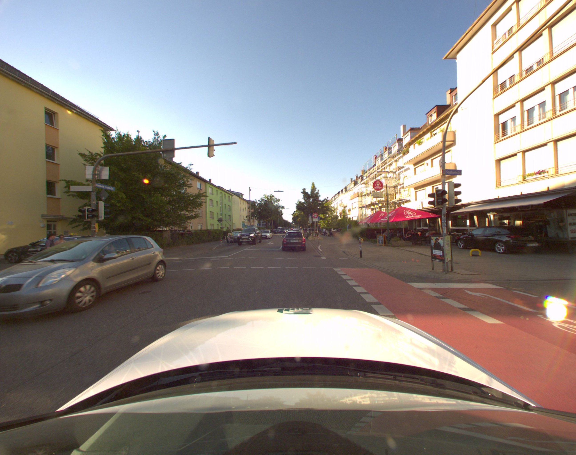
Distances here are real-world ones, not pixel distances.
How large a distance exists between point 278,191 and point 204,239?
50.4ft

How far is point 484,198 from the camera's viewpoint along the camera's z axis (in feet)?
46.8

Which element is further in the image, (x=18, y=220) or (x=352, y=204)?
(x=352, y=204)

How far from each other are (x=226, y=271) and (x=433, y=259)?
7488mm

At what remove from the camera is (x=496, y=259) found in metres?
9.46

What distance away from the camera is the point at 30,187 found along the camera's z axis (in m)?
15.4

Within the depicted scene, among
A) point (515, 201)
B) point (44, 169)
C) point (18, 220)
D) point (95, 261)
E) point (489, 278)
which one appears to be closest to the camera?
point (95, 261)

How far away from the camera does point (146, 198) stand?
638 inches

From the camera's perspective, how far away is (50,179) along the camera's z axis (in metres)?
16.7

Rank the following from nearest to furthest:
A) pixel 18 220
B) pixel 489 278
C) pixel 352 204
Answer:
pixel 489 278 → pixel 18 220 → pixel 352 204

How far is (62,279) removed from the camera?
4.28 meters

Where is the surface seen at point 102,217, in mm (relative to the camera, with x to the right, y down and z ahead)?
(-9063, -400, 10293)

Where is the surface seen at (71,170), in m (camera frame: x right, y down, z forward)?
(-18.70, -4.70, 18.29)

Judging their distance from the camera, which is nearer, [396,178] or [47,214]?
[47,214]

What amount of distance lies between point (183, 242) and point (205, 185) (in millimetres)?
26403

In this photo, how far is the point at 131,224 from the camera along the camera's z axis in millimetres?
17482

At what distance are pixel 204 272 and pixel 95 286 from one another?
338cm

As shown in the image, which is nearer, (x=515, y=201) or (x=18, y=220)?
(x=515, y=201)

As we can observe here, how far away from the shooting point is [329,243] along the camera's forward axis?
69.4 ft

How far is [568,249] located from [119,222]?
87.6 feet

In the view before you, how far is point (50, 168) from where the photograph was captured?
16.8m

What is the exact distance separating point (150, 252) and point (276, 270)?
403 centimetres

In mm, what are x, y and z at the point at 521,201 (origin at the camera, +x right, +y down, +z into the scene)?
(11441, -1229, 10724)
